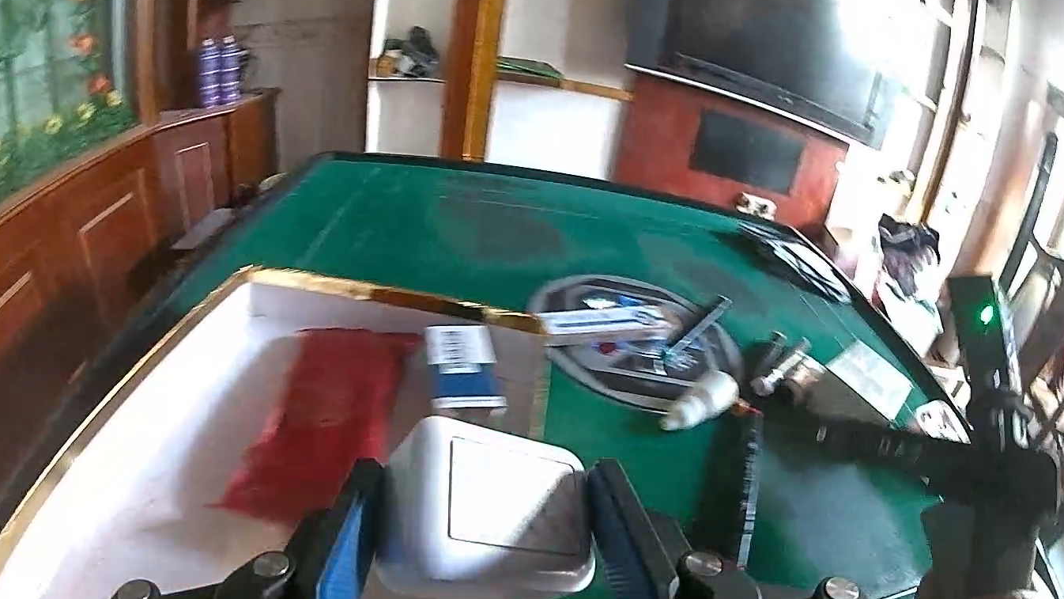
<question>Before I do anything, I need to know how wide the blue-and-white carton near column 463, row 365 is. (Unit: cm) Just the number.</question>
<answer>3.7</answer>
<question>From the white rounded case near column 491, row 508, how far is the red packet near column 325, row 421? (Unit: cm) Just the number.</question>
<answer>17.9</answer>
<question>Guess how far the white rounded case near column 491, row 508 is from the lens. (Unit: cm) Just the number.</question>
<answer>9.2</answer>
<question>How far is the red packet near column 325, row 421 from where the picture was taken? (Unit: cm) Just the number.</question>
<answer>24.7</answer>
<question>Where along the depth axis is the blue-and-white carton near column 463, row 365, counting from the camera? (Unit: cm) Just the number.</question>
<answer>27.9</answer>
